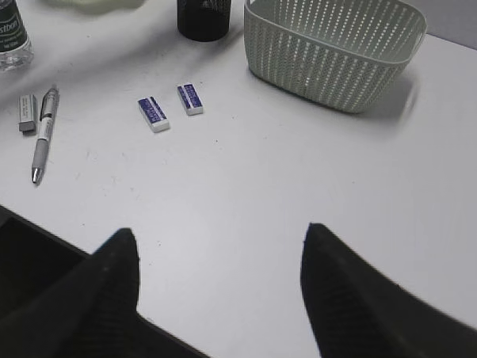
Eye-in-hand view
When laying out callouts, which side of the eraser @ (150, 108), right or left, is farther from the gripper?
Left
If this photo were flipped left to right, which half would the eraser appear in, right or left?
Right
